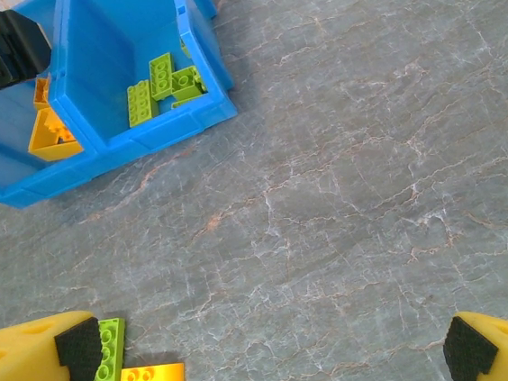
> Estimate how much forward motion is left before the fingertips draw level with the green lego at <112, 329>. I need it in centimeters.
Roughly 18.7 centimetres.
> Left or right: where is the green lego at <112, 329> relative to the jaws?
Left, I think.
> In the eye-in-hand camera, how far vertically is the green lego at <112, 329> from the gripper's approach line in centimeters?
Nudge it 20.1 centimetres down.
